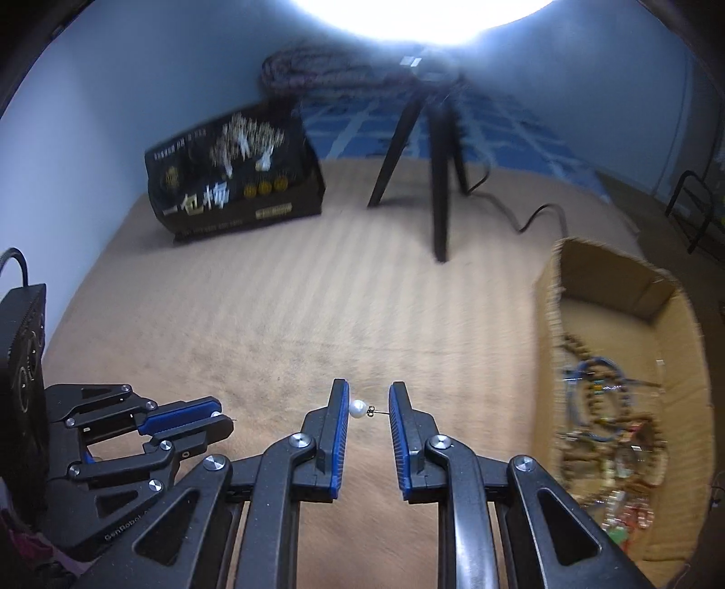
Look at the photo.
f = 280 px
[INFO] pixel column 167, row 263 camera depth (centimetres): 31.7
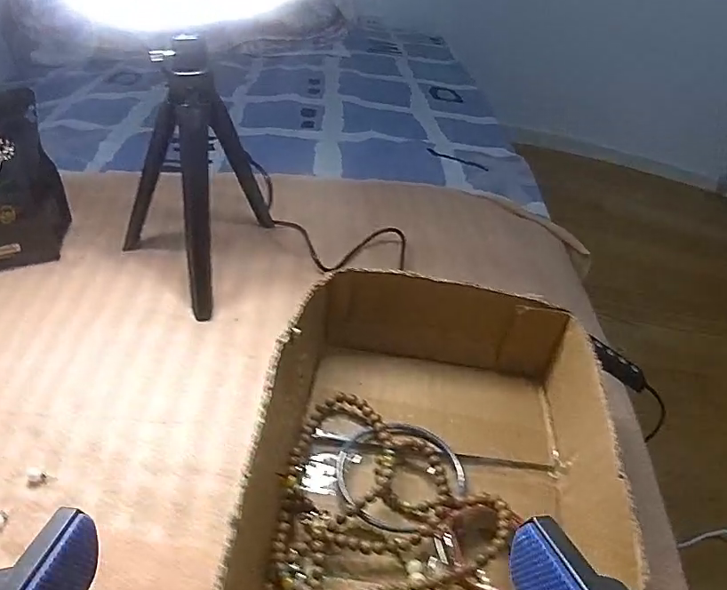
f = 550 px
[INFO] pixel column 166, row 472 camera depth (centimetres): 28.3
